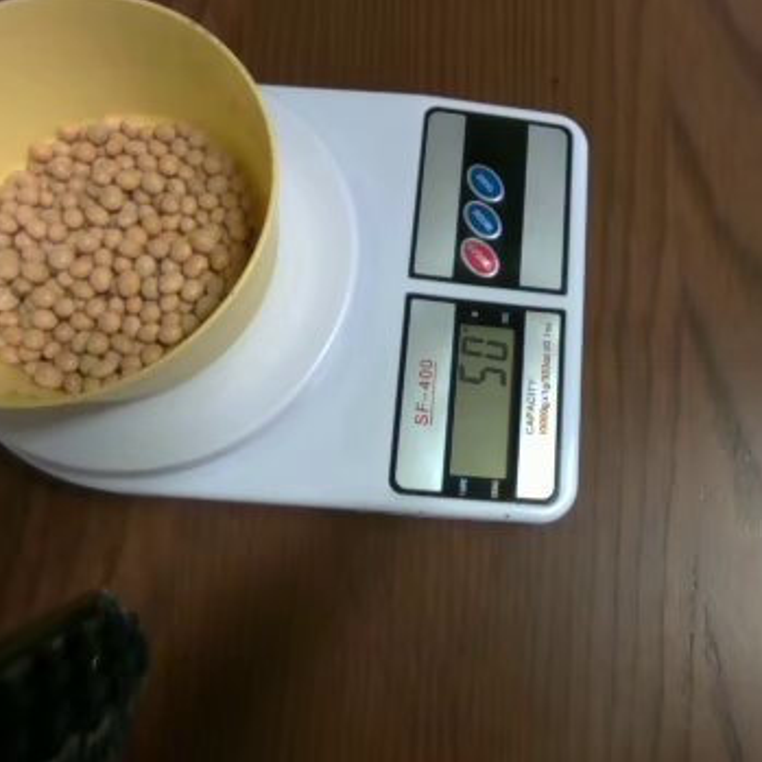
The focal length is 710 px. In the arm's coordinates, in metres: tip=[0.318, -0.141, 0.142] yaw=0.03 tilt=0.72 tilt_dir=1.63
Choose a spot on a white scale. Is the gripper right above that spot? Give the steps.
White scale: at (387, 400)
Going straight down, the gripper lands at: (483, 602)
Error right in the picture ≈ -0.032 m
Error up in the picture ≈ 0.065 m
Picture right, in the arm's axes = (cos(yaw), sin(yaw)) = (cos(0.03), sin(0.03)) = (1.000, 0.030)
Picture up, in the arm's axes = (-sin(yaw), cos(yaw)) = (-0.030, 1.000)
Move = error right × picture right + error up × picture up = -0.032 × (1.000, 0.030) + 0.065 × (-0.030, 1.000) = (-0.034, 0.064) m
Goal = tip + move = (0.318, -0.141) + (-0.034, 0.064) = (0.284, -0.077) m
Length of the move = √((-0.034)² + 0.064²) = 0.072 m
Lined up (within 0.02 m)? 0.072 ≥ 0.02, so no
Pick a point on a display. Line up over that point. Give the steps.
Display: at (483, 341)
Going straight down, the gripper lands at: (483, 602)
Error right in the picture ≈ 0.000 m
Error up in the picture ≈ 0.087 m
Picture right, in the arm's axes = (cos(yaw), sin(yaw)) = (cos(0.03), sin(0.03)) = (1.000, 0.030)
Picture up, in the arm's axes = (-sin(yaw), cos(yaw)) = (-0.030, 1.000)
Move = error right × picture right + error up × picture up = 0.000 × (1.000, 0.030) + 0.087 × (-0.030, 1.000) = (-0.003, 0.087) m
Goal = tip + move = (0.318, -0.141) + (-0.003, 0.087) = (0.315, -0.054) m
Length of the move = √((-0.003)² + 0.087²) = 0.087 m
Lined up before the move (within 0.02 m)? 0.087 ≥ 0.02, so no
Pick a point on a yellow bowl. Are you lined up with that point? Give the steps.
Yellow bowl: at (42, 62)
Going straight down, the gripper lands at: (483, 602)
Error right in the picture ≈ -0.132 m
Error up in the picture ≈ 0.155 m
Picture right, in the arm's axes = (cos(yaw), sin(yaw)) = (cos(0.03), sin(0.03)) = (1.000, 0.030)
Picture up, in the arm's axes = (-sin(yaw), cos(yaw)) = (-0.030, 1.000)
Move = error right × picture right + error up × picture up = -0.132 × (1.000, 0.030) + 0.155 × (-0.030, 1.000) = (-0.137, 0.151) m
Goal = tip + move = (0.318, -0.141) + (-0.137, 0.151) = (0.181, 0.010) m
Length of the move = √((-0.137)² + 0.151²) = 0.204 m
Lined up (within 0.02 m)? 0.204 ≥ 0.02, so no
